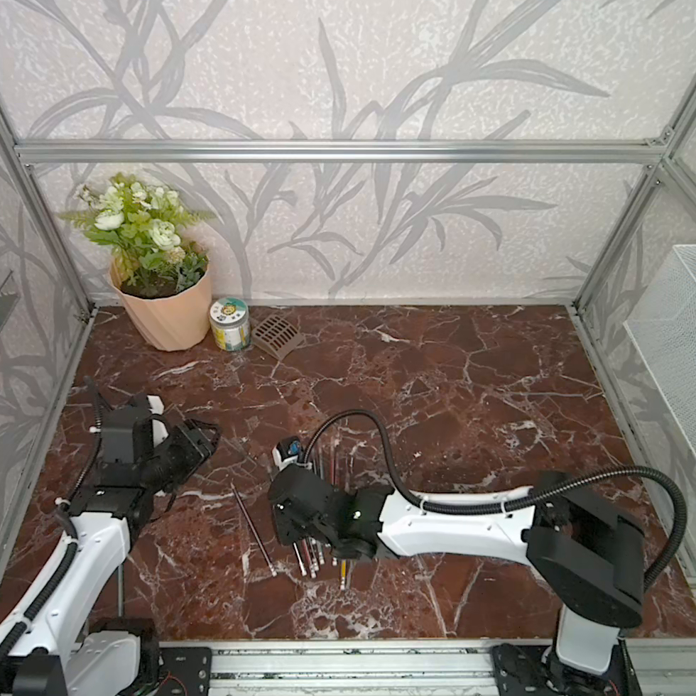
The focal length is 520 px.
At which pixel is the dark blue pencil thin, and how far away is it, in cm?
(270, 568), 84.8 cm
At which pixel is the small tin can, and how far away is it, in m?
(229, 316), 1.094 m
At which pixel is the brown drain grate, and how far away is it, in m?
(274, 334), 1.147 m
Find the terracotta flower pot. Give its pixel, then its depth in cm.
(172, 323), 104.7 cm
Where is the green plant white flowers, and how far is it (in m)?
(149, 256), 1.001 m
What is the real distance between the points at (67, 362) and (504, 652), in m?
1.023
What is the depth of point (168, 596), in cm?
82.6
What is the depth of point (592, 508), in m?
0.482
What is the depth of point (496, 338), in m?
1.169
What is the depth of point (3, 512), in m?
0.961
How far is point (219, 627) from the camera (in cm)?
79.9
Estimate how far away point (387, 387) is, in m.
1.084
